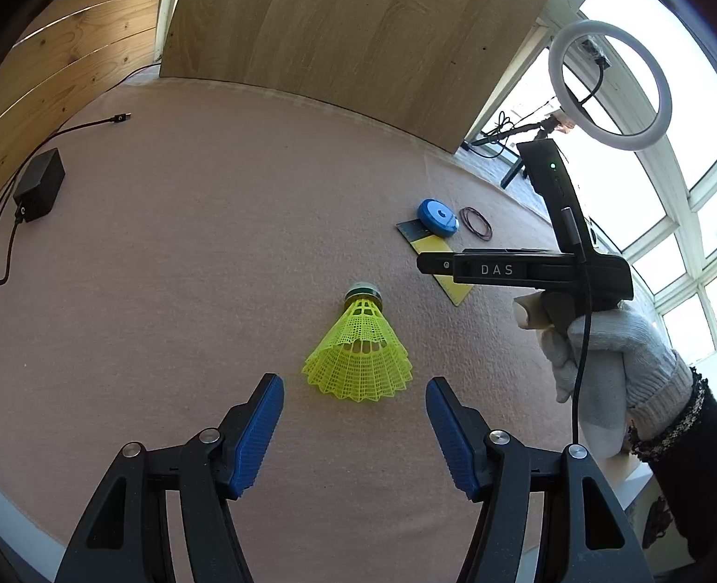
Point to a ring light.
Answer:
[611,84]

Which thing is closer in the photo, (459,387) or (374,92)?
(459,387)

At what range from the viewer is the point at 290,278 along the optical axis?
208 mm

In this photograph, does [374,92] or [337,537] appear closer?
[337,537]

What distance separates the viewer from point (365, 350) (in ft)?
0.538

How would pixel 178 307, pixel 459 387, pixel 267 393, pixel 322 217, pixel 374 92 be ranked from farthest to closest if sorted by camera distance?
pixel 374 92 > pixel 322 217 > pixel 459 387 > pixel 178 307 > pixel 267 393

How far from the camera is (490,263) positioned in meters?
0.168

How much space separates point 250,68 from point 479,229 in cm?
42.6

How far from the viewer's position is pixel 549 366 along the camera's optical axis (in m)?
0.274

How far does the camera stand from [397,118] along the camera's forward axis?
0.406 m

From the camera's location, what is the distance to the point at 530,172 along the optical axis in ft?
0.492

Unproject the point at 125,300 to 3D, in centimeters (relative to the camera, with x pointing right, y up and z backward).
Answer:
(-16.0, -0.4, -14.8)

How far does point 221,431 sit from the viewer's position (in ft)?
0.237

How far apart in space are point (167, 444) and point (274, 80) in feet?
1.580

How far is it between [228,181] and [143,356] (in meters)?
0.170

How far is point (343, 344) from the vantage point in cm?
15.9

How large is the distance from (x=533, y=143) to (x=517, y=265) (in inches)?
3.32

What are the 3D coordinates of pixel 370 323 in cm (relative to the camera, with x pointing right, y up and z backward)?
(0.7, -1.8, -16.6)
